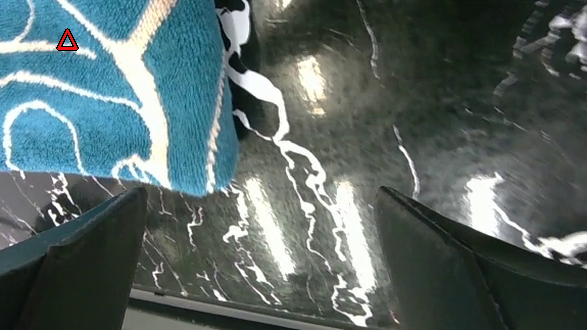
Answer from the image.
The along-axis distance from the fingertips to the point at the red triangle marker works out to 2.0 in.
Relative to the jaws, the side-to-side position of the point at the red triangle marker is 2.9 in to the left.
